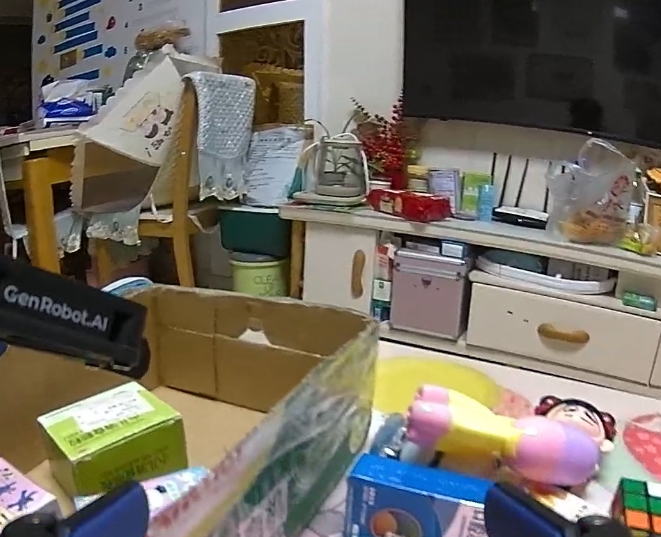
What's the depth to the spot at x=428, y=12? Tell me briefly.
The depth of the spot at x=428, y=12 is 1.45 metres.

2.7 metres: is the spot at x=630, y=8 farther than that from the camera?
no

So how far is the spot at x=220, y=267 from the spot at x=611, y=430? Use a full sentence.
The vector from the spot at x=220, y=267 to the spot at x=611, y=430 has a length of 1.79 metres.

